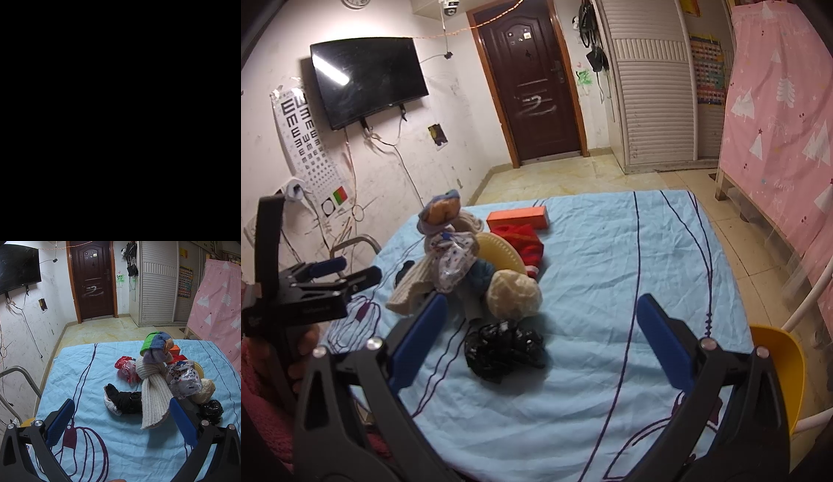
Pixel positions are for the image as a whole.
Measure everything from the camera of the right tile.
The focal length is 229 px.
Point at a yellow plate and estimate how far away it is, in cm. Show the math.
Position in the image: (499, 252)
Opposite edges: (475, 237), (527, 273)
Size in the image = sqrt((527 - 475)^2 + (273 - 237)^2) = 63 px
Physical size: about 6.4 cm
Distance from the camera = focal length * physical size / size in the image = 229 * 6.4 / 63 = 23.3 cm
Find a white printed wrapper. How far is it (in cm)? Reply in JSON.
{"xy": [454, 259], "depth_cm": 20.2}
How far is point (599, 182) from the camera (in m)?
1.950
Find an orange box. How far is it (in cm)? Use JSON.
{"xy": [518, 219], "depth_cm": 32.5}
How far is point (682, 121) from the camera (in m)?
1.530
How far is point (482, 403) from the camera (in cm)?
15.0
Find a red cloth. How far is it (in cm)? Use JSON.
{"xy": [522, 240], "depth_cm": 27.6}
